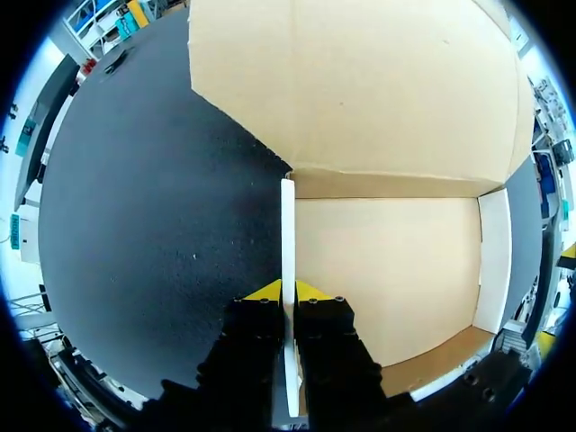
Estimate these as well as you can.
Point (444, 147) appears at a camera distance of 11.7 cm.
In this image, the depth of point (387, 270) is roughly 10.6 cm.
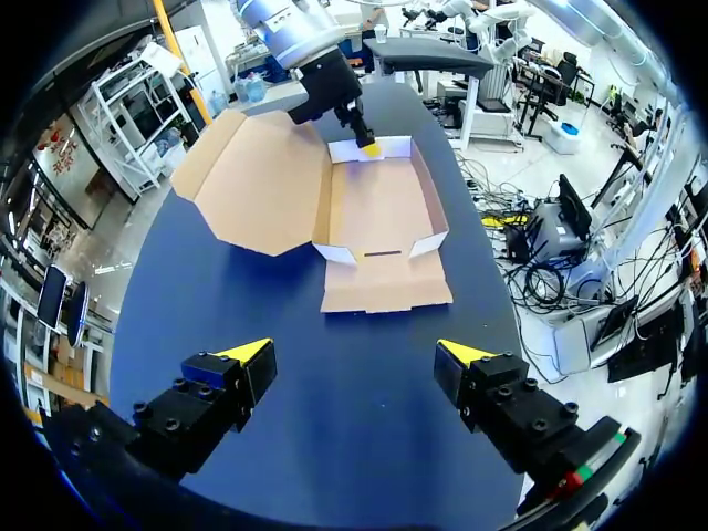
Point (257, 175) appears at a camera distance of 24.0 cm.
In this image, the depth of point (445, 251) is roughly 27.1 cm.
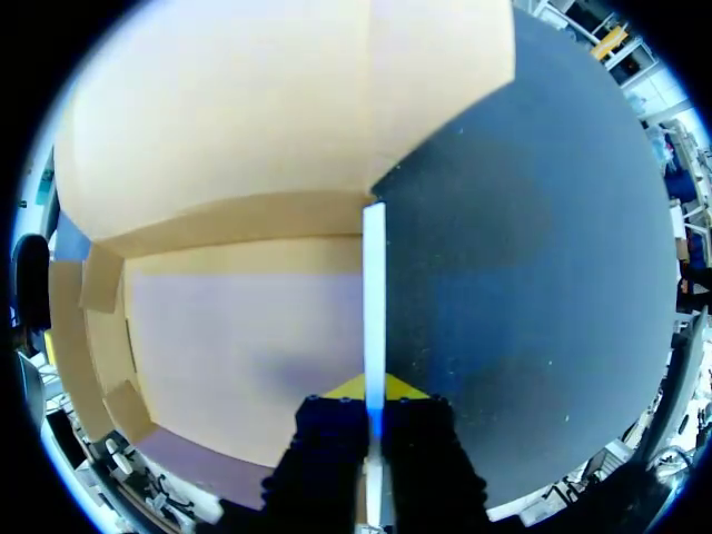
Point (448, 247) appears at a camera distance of 10.5 cm.
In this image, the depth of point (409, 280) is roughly 10.4 cm.
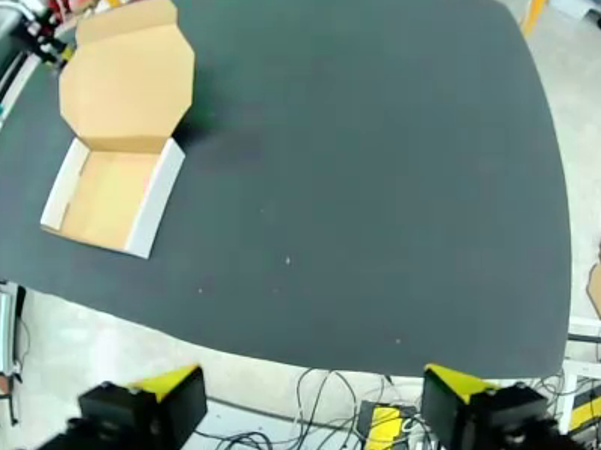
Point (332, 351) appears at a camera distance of 29.5 cm.
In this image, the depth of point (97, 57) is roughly 31.9 cm.
